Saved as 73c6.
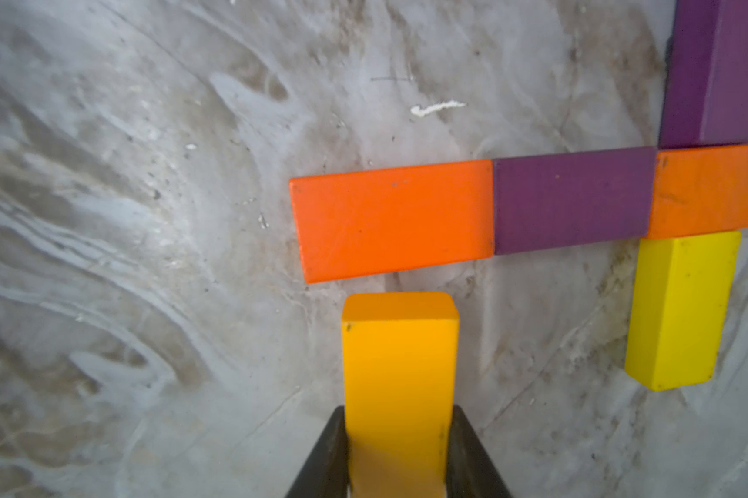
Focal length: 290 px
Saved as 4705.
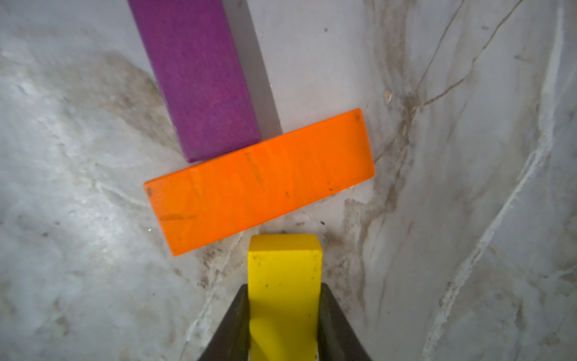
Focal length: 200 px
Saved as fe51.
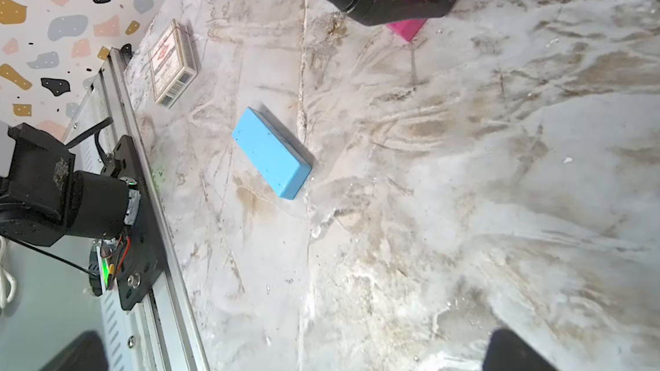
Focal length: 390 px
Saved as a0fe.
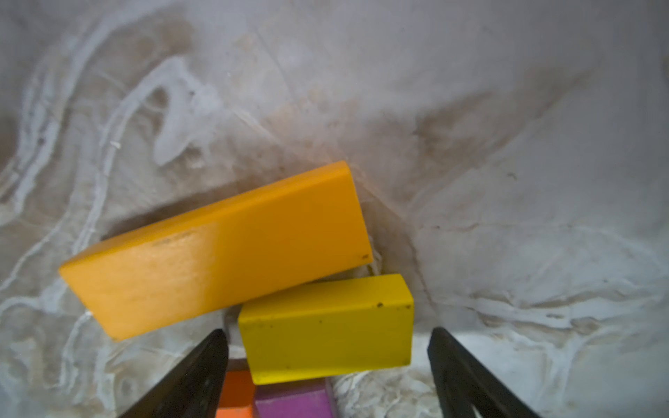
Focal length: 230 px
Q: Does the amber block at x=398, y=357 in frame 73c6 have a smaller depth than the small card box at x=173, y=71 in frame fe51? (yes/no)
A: Yes.
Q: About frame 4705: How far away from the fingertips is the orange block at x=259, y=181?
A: Approx. 5.3 centimeters.
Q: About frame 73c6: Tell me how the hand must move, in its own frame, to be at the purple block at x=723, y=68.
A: 10.4 centimeters right, 9.6 centimeters up, 4.8 centimeters forward.
